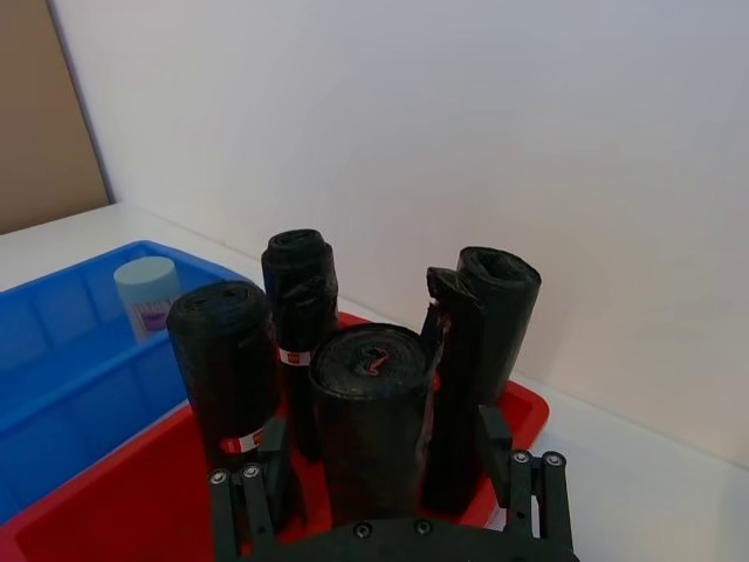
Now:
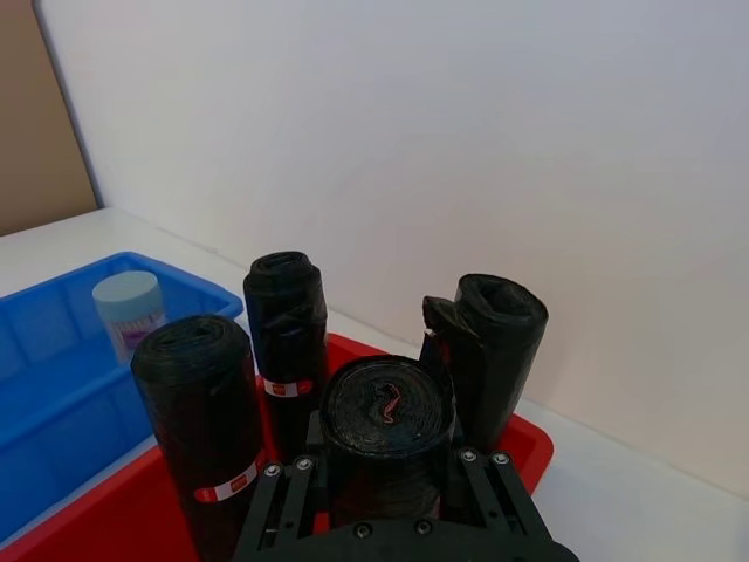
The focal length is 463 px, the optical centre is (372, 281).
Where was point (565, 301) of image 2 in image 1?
[560, 280]
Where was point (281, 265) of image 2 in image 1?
[296, 240]
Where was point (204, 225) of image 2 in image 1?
[214, 217]
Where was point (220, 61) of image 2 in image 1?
[232, 57]
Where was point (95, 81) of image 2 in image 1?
[108, 79]
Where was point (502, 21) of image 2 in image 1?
[499, 16]
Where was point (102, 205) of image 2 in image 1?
[113, 200]
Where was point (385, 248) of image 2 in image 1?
[390, 234]
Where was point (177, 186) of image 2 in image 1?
[188, 180]
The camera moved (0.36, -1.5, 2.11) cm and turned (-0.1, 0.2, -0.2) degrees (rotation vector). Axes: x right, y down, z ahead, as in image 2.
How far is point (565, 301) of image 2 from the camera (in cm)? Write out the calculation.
In image 1: (560, 280)
Lens distortion: small
Without the rotation = (560, 280) rotated by (0.1, -0.2, 0.2) degrees = (558, 280)
Shift in y = 280 - 301 = -21 px
Pixels from centre = 280 - 281 = -1 px
Depth = (focal length · move down - pixels from centre · move ahead) / shift = (463 · (-1.5) - (-1) · 2.11) / (-21) = (-694.5 - (-2.11)) / (-21) = -692.39 / (-21) = 33.0 cm
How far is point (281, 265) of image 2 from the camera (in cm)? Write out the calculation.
In image 1: (296, 240)
Lens distortion: small
Without the rotation = (296, 240) rotated by (0.1, -0.2, 0.2) degrees = (294, 239)
Shift in y = 239 - 265 = -26 px
Pixels from centre = 239 - 281 = -42 px
Depth = (focal length · move down - pixels from centre · move ahead) / shift = (463 · (-1.5) - (-42) · 2.11) / (-26) = (-694.5 - (-88.62)) / (-26) = -605.88 / (-26) = 23.3 cm
